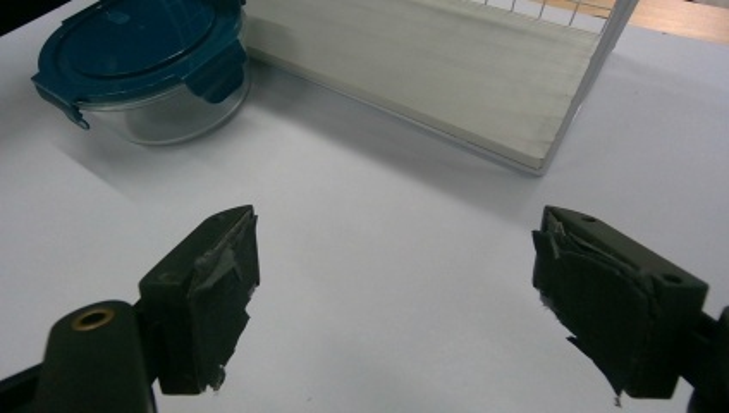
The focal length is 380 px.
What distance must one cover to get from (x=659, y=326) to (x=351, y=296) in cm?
16.8

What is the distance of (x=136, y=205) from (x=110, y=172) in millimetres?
46

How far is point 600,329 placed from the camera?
7.5 centimetres

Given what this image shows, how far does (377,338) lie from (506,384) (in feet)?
0.225

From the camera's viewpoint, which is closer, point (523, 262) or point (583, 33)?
point (523, 262)

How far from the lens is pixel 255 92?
0.330m

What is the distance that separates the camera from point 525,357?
0.629 feet

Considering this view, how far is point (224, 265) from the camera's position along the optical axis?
0.075 metres

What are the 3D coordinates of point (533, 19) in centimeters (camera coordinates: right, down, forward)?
(14.8, -16.2, 32.3)

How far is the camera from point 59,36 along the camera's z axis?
27.7cm

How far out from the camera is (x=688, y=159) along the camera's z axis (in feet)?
0.817

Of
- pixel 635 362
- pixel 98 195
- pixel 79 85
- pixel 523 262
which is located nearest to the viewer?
pixel 635 362

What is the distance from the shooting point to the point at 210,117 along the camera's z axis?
303 millimetres

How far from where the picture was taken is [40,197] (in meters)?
0.283

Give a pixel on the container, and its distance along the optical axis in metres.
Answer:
[147, 69], 0.247 metres

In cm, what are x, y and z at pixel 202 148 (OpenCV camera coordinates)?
(-12.9, -4.6, 29.8)

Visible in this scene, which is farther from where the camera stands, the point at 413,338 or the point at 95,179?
the point at 95,179

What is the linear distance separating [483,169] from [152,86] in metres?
0.228
